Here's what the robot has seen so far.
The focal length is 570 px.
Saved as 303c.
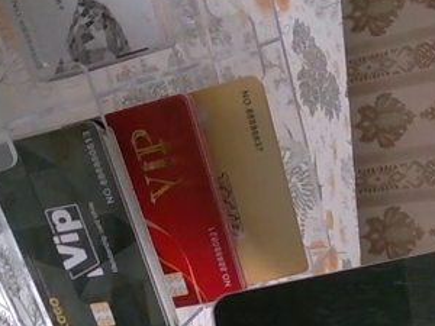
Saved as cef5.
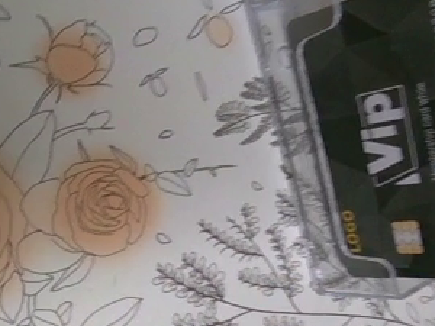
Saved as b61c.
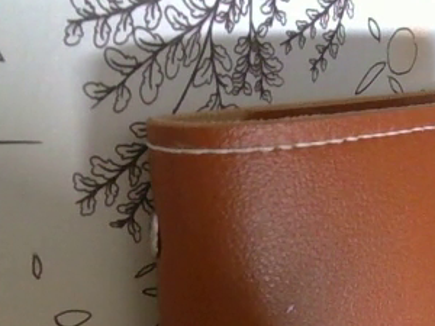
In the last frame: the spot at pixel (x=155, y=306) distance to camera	8.6 cm
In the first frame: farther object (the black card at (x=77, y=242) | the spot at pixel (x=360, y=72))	the spot at pixel (x=360, y=72)
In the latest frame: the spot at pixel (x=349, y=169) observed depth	8.2 cm
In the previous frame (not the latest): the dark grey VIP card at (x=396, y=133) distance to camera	17.2 cm
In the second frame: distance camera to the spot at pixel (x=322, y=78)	18.3 cm
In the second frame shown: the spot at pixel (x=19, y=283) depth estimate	13.9 cm
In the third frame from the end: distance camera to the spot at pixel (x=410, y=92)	69.1 cm
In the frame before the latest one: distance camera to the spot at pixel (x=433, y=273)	17.5 cm
